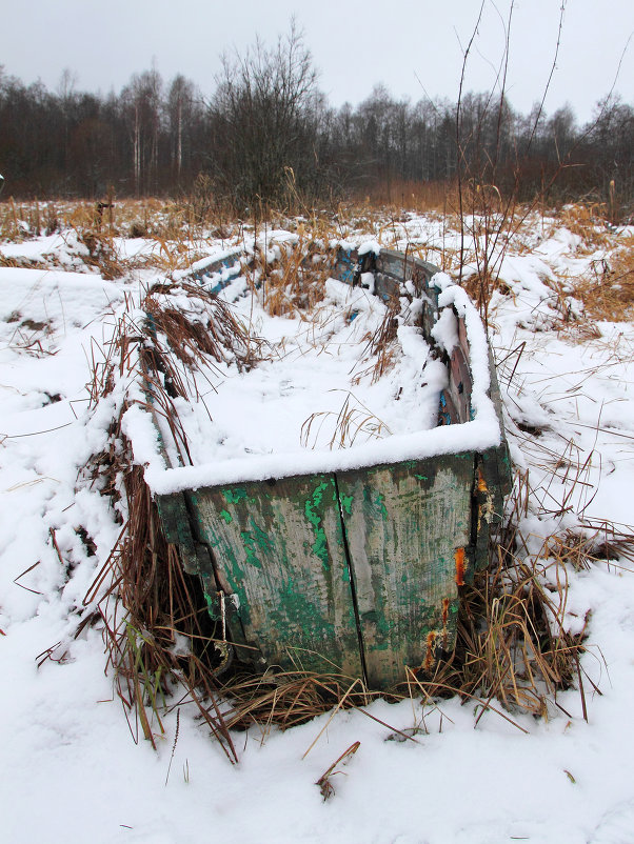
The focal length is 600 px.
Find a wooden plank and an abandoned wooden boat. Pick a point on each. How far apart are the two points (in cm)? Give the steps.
Wooden plank: pixel (407, 559), depth ≈ 151.6 cm
Abandoned wooden boat: pixel (354, 517), depth ≈ 144.7 cm
Gap in the image plane ≈ 18.1 cm
Depth gap = 151.6 − 144.7 = 6.9 cm
Distance = √(gap in the image plane² + depth gap²) = √(18.1² + 6.9²) = 19.4 cm
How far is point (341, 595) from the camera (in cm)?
155.6
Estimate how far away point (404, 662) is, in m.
1.690
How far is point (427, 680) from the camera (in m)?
1.739
